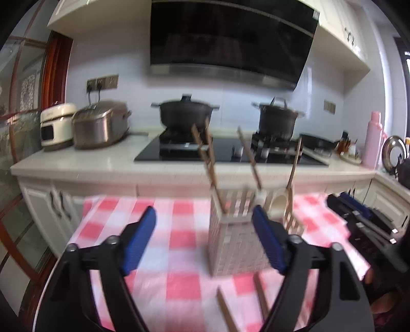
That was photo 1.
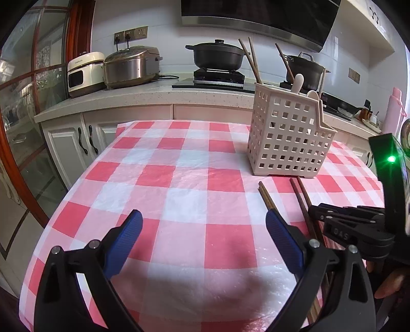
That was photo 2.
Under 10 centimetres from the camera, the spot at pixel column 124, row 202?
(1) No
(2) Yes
1
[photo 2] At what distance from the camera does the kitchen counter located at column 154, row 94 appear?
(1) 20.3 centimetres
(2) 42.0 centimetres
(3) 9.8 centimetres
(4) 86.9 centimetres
2
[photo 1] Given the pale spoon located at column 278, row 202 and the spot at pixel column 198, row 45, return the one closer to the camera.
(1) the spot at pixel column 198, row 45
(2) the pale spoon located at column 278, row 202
2
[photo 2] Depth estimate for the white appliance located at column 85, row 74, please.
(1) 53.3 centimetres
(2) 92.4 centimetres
1
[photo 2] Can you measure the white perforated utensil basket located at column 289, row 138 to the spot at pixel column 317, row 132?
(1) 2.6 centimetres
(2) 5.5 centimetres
2
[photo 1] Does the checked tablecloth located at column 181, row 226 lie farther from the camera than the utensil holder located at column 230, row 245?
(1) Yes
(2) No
1
